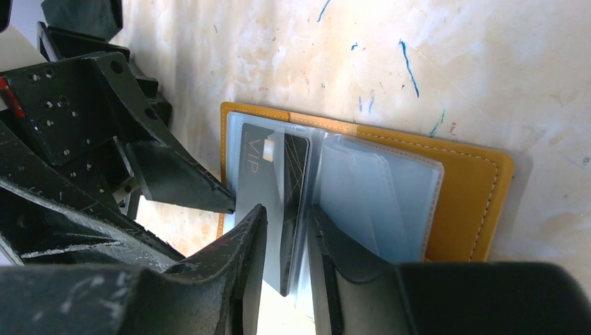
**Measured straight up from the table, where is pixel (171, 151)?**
around 1.5 inches

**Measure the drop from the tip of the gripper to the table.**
around 0.6 inches

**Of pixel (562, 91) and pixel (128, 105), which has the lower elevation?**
pixel (562, 91)

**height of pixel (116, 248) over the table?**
around 3.0 inches

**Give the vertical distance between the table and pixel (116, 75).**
around 2.4 inches

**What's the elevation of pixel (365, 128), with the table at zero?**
around 0.0 inches

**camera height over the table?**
around 4.6 inches

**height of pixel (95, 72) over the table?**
around 2.8 inches

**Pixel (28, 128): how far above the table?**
around 4.1 inches

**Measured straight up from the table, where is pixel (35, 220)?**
around 4.1 inches

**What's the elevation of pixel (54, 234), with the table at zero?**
around 3.8 inches

